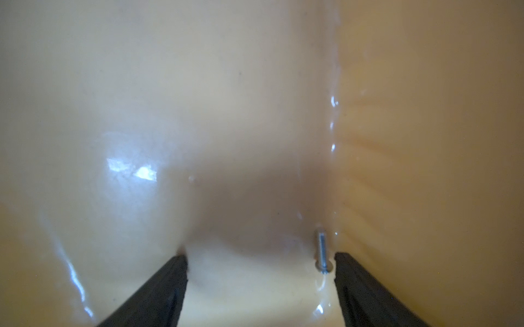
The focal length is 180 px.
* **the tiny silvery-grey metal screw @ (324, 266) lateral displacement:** 3.9 centimeters right
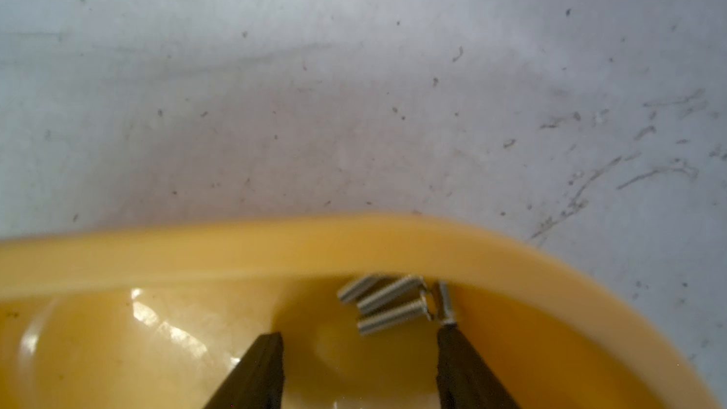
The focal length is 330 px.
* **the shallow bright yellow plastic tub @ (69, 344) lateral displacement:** 8.6 centimeters left
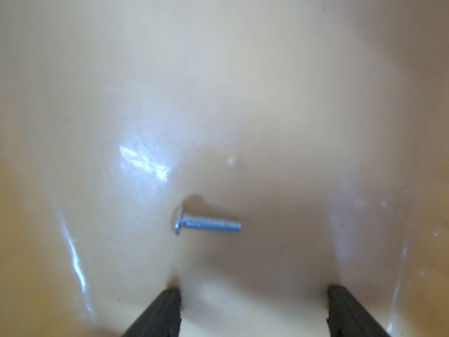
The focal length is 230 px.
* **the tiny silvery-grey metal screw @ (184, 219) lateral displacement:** 2.4 centimeters left
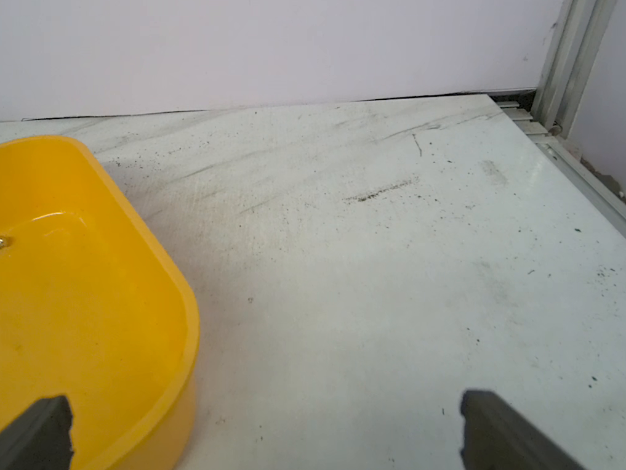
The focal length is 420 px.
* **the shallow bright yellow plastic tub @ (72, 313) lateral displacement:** 12.3 centimeters left
